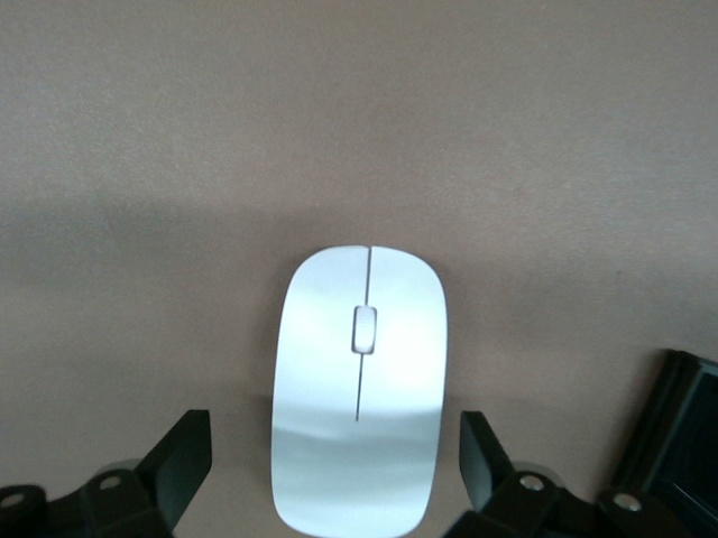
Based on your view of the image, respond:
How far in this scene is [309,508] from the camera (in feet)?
0.473

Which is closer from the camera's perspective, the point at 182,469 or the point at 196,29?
the point at 182,469

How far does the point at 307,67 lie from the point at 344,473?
137 millimetres

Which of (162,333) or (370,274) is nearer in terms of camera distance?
(370,274)

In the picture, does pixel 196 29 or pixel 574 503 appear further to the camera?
pixel 196 29

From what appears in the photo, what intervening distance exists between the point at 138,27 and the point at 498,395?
0.600 feet

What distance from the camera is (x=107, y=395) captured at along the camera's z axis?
163 mm

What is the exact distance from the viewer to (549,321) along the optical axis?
15.9cm

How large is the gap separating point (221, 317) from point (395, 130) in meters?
0.092

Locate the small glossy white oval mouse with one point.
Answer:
(359, 387)

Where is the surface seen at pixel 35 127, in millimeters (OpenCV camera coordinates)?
(-116, -52, 152)

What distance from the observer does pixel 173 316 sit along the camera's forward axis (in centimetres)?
16.0

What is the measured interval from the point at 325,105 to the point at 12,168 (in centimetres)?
11.4

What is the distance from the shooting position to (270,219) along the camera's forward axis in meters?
0.155

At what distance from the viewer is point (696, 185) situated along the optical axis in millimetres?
153

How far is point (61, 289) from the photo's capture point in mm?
159

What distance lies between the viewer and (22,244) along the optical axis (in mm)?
157

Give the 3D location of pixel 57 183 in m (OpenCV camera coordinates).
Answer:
(-0.109, -0.032, 0.154)
